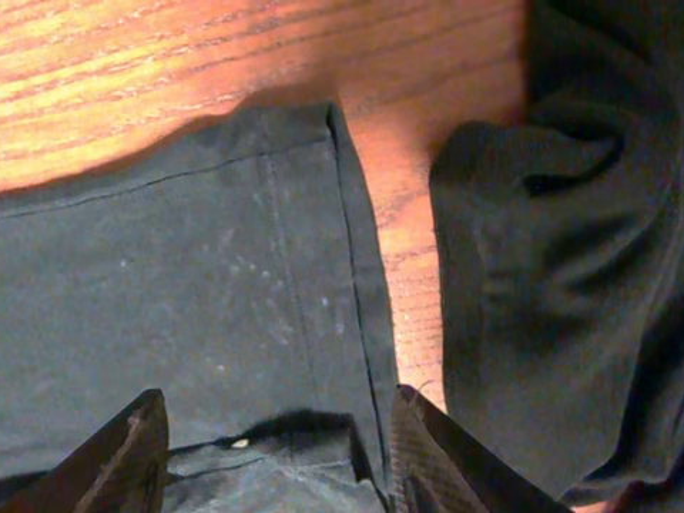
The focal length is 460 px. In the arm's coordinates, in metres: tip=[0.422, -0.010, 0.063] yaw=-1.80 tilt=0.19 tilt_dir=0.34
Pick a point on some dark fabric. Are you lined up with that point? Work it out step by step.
Dark fabric: at (582, 197)
Going straight down, the gripper lands at: (297, 298)
Offset right in the image: about 0.075 m
Offset up in the image: about 0.042 m
Image right, in the arm's axes = (cos(yaw), sin(yaw)) = (cos(-1.80), sin(-1.80)) = (-0.227, -0.974)
Image up, in the arm's axes = (-sin(yaw), cos(yaw)) = (0.974, -0.227)
Move = offset right * image right + offset up * image up = 0.075 * (-0.227, -0.974) + 0.042 * (0.974, -0.227) = (0.024, -0.083) m
Goal = tip + move = (0.422, -0.010) + (0.024, -0.083) = (0.446, -0.093) m
Length of the move = sqrt(0.024^2 + (-0.083)^2) = 0.086 m
Lined up (within 0.02 m)? 0.086 >= 0.02, so no
